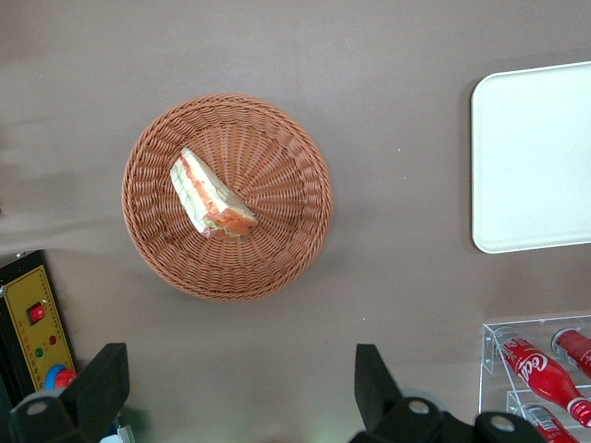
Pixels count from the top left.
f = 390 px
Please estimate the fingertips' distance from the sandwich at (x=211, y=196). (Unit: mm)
335mm
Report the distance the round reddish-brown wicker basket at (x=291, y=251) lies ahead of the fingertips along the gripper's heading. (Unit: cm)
41.3cm
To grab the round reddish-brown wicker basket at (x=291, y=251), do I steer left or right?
Right
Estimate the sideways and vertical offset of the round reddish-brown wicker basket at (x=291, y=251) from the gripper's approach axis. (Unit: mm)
41mm right / 54mm down
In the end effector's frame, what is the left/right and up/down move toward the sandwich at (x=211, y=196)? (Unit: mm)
63mm left / 36mm up
